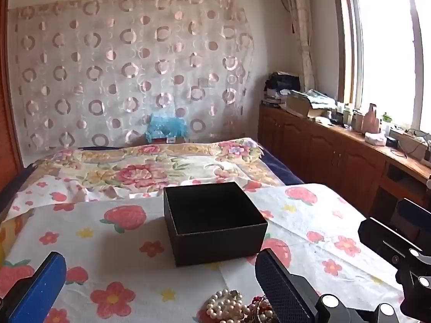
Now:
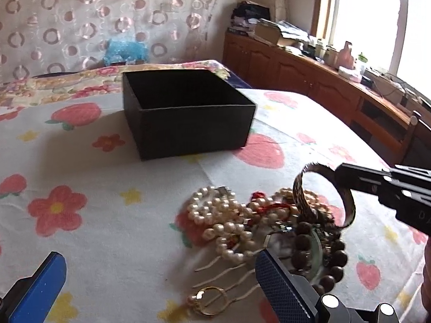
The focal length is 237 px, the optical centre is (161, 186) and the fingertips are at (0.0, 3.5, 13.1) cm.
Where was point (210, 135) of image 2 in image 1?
[229, 249]
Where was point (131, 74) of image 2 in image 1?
[170, 190]
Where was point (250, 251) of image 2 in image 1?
out of view
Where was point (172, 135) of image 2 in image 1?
[200, 251]
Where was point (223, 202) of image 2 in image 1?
[232, 303]
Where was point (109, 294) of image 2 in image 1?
out of view
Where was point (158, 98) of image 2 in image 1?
[191, 214]
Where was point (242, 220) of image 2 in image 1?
[243, 316]
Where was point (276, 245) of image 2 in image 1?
out of view
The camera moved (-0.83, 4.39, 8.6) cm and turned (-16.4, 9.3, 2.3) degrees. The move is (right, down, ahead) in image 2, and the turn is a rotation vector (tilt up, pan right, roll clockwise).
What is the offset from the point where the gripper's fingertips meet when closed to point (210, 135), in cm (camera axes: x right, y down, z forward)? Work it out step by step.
Match in image 1: (229, 249)
Lens distortion: too large to triangulate
Depth by eye ≈ 24.0 cm
Right of the camera ≈ 5.2 cm
Down from the camera ≈ -5.3 cm
From the fingertips = (right, down, depth) − fingertips = (5.2, -5.3, 24.0) − (0.0, 3.5, 13.1) = (5.2, -8.8, 10.9) cm
If I closed now, would that point be between the fingertips? no
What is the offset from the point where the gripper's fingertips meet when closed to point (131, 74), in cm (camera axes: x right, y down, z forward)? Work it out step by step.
Match in image 1: (170, 190)
Lens distortion: too large to triangulate
Depth by eye ≈ 28.8 cm
Right of the camera ≈ -4.0 cm
Down from the camera ≈ -14.8 cm
From the fingertips = (right, down, depth) − fingertips = (-4.0, -14.8, 28.8) − (0.0, 3.5, 13.1) = (-4.0, -18.3, 15.7) cm
If I closed now, would that point be between the fingertips? no
